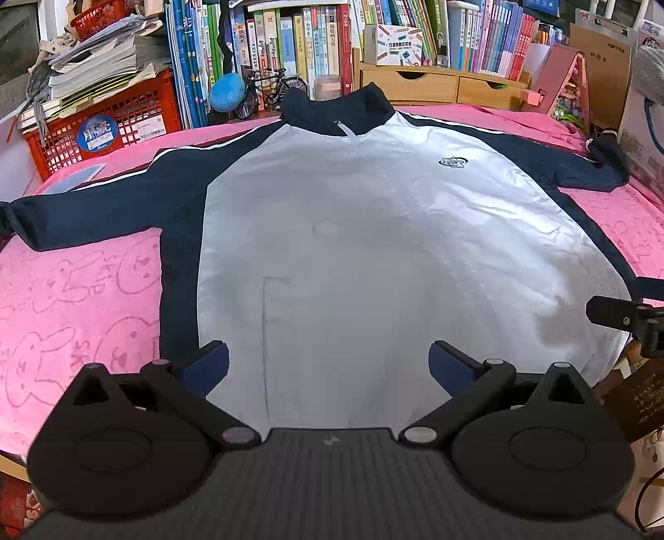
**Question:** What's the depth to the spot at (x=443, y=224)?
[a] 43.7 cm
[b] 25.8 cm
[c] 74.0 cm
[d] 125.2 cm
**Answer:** b

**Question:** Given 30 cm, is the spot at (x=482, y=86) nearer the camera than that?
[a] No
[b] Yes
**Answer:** a

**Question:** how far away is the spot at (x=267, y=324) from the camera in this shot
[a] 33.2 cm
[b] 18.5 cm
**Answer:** b

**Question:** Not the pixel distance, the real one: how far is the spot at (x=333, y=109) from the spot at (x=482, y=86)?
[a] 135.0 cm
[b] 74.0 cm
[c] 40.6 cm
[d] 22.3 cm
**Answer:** c

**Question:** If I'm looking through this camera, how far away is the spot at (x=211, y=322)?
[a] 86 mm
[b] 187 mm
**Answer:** b

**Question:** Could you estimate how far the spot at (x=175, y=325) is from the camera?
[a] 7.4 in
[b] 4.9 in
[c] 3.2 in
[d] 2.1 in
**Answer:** a

